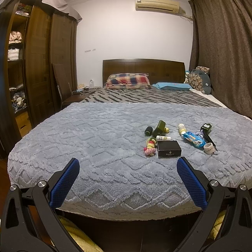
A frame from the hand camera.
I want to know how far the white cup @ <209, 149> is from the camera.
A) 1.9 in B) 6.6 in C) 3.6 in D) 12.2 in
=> D
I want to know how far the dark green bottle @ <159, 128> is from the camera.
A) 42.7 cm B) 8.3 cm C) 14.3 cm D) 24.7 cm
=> A
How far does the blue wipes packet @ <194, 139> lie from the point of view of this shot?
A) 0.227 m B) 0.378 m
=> B
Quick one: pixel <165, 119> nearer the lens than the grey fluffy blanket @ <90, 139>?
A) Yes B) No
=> B
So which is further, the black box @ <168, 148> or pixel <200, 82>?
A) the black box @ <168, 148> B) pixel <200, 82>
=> B
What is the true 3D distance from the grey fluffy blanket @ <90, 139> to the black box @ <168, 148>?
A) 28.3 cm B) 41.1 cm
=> A
